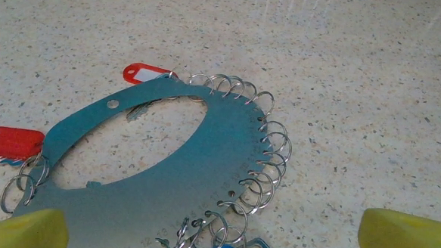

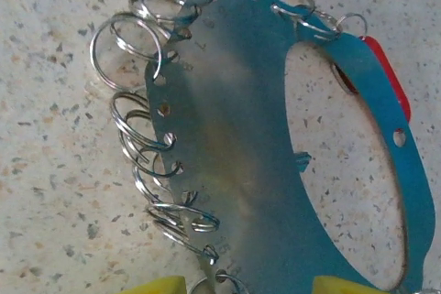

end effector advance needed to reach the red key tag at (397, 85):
0.105m
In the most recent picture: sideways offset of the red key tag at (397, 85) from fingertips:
0.073m right
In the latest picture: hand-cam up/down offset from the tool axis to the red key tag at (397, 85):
0.027m up
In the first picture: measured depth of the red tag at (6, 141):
0.194m
